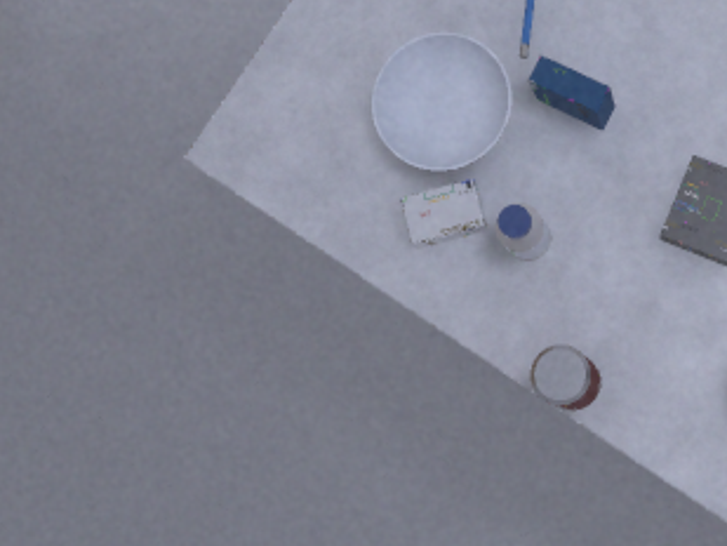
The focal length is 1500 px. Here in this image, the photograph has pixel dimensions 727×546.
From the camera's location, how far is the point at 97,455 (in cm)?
238.1

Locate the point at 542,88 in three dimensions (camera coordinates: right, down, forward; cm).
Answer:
(16.8, -17.4, 139.8)

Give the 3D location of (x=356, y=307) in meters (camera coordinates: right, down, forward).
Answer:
(-0.010, 0.052, 2.317)

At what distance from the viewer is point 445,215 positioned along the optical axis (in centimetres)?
144.9

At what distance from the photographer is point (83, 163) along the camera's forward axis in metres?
2.45

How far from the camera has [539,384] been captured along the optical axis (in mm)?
1306

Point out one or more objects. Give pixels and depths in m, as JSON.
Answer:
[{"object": "can", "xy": [565, 377], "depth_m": 1.301}, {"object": "box", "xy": [714, 210], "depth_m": 1.392}]

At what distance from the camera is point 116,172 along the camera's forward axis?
2433 millimetres

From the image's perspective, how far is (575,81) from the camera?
138.5 centimetres

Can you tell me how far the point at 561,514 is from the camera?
7.245 ft

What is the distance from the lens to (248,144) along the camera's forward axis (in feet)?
5.04
